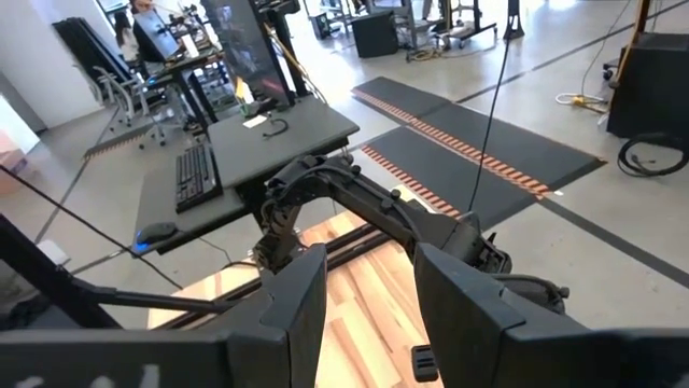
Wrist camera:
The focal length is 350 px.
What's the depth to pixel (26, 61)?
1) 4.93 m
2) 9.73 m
1
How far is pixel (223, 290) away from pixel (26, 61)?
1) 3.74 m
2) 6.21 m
2
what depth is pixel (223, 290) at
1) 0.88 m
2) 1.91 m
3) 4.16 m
1
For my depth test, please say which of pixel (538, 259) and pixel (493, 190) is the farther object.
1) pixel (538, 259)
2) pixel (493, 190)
2
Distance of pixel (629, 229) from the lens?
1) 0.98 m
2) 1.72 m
2
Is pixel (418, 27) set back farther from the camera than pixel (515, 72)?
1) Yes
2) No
1
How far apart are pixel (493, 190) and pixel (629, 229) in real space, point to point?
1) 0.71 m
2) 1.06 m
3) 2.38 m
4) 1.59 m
1
